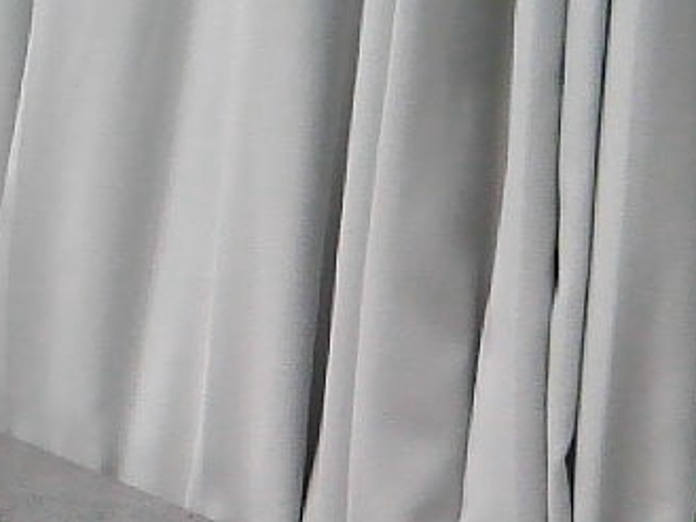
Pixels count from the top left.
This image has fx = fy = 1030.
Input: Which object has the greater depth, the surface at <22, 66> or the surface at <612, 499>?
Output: The surface at <22, 66>.
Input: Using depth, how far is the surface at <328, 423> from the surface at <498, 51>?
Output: Roughly 28.0 cm.
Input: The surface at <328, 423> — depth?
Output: Roughly 72.6 cm.
